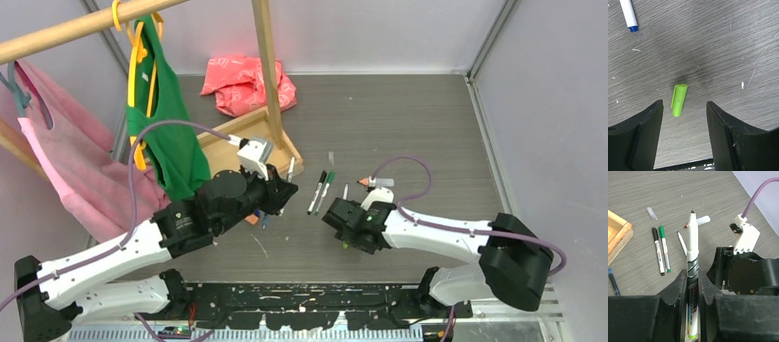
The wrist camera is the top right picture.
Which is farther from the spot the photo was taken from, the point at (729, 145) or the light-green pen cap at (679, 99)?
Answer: the light-green pen cap at (679, 99)
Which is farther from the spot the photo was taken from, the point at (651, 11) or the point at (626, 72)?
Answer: the point at (626, 72)
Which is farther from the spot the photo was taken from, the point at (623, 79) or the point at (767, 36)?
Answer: the point at (623, 79)
